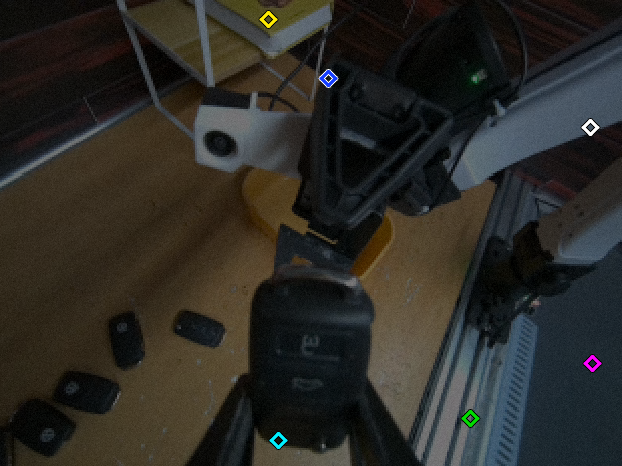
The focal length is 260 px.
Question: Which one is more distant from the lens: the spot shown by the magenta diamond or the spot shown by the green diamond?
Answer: the spot shown by the magenta diamond

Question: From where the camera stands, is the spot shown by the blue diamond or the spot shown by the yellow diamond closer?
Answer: the spot shown by the blue diamond

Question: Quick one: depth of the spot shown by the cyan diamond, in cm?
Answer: 7.7 cm

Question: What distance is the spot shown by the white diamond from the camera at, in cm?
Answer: 20.4 cm

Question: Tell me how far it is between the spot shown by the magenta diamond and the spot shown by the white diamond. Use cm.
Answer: 47.2 cm

